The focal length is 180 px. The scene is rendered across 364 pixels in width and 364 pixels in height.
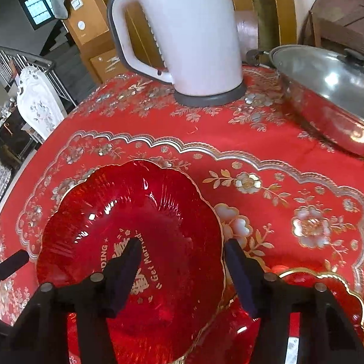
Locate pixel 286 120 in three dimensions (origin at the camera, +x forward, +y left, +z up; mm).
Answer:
(230, -154, 95)

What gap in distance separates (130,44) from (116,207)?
9.63 inches

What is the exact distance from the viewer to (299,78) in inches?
8.39

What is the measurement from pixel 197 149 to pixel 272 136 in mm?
103

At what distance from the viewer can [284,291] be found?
0.06m

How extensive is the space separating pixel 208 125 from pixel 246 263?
215 millimetres

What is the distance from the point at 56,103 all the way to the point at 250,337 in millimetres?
892

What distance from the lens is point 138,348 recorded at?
0.372 ft

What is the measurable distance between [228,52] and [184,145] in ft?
0.54

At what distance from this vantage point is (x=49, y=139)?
433 millimetres

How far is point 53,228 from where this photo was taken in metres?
0.17

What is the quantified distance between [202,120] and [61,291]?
268 mm

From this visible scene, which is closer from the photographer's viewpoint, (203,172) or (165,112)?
(203,172)

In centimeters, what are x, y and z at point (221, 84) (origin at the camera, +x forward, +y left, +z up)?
(26.2, -6.3, 15.9)

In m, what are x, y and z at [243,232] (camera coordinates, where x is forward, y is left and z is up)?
(0.163, -0.059, -0.048)

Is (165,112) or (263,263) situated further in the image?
(165,112)

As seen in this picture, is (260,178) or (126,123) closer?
(260,178)

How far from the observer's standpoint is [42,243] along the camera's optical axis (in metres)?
0.16

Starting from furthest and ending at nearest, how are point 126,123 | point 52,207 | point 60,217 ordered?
point 126,123 > point 52,207 > point 60,217

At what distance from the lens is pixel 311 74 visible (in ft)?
0.70

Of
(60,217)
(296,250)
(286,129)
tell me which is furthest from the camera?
(286,129)

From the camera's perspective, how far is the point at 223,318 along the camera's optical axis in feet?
0.39

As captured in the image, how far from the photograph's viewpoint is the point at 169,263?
164 mm
